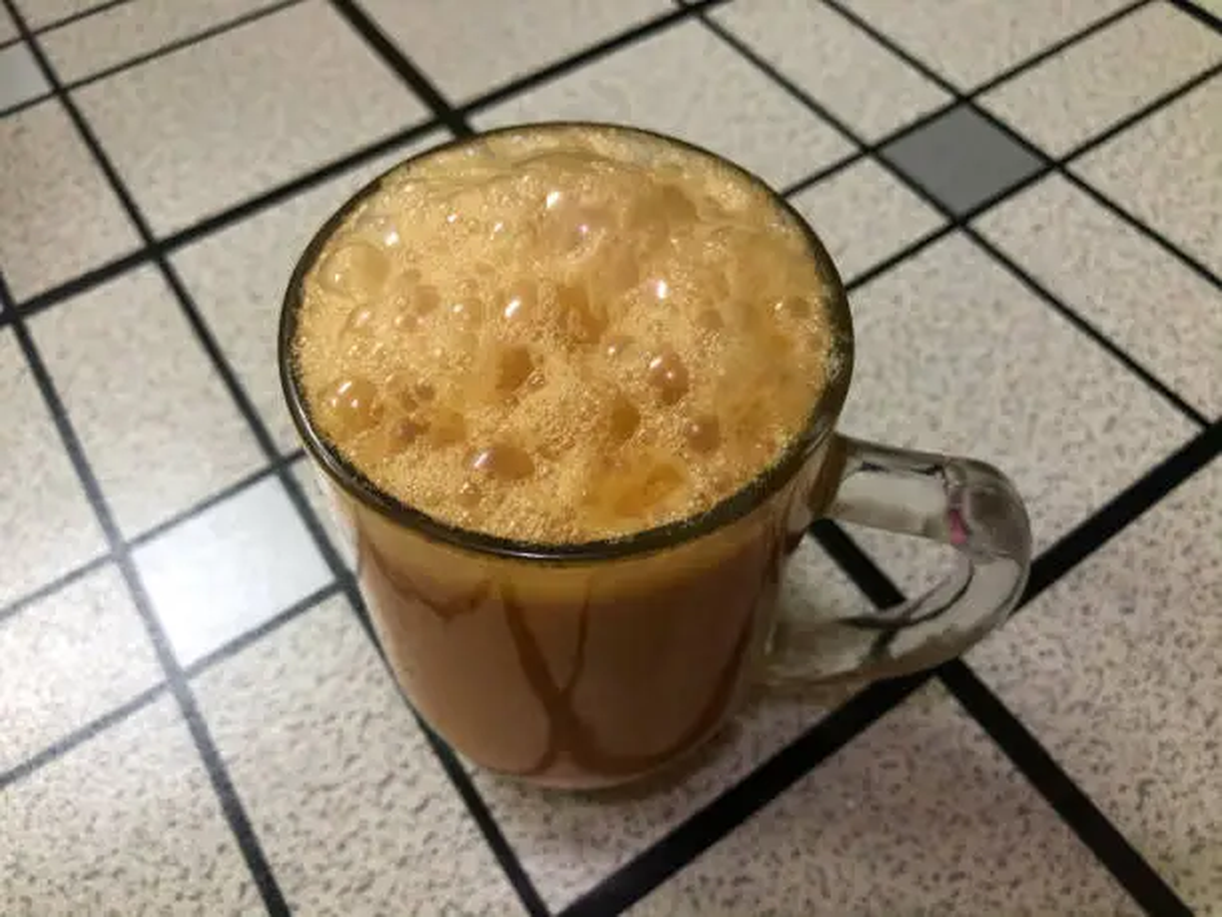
width of the mug rim in scene: 75 millimetres
width of the glass mug in scene: 97 millimetres
the mug rim camera range: 237 millimetres
